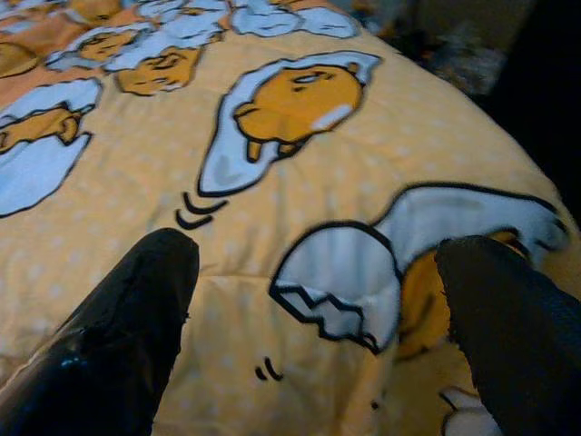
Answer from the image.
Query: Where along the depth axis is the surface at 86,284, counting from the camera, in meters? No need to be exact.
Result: 0.27
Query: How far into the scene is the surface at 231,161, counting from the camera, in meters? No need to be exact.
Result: 0.33
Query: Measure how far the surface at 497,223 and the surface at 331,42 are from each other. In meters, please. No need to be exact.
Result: 0.31
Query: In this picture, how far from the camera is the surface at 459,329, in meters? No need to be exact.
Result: 0.09
